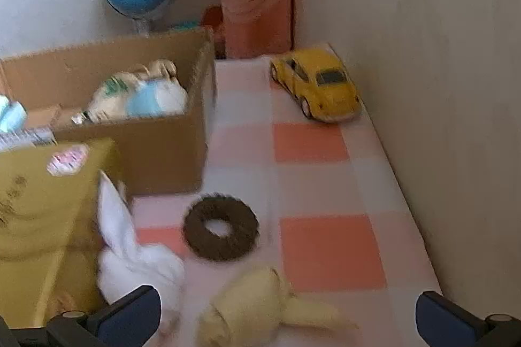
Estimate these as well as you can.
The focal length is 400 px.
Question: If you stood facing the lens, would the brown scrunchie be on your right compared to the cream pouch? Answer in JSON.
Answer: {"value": "no"}

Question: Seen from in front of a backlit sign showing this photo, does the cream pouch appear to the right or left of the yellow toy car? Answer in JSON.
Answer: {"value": "left"}

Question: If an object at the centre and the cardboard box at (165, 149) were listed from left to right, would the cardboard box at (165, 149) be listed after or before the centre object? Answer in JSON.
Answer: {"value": "before"}

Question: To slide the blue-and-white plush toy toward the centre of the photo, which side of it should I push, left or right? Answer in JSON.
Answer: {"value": "left"}

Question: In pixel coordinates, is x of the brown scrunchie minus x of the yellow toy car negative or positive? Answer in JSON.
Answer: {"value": "negative"}

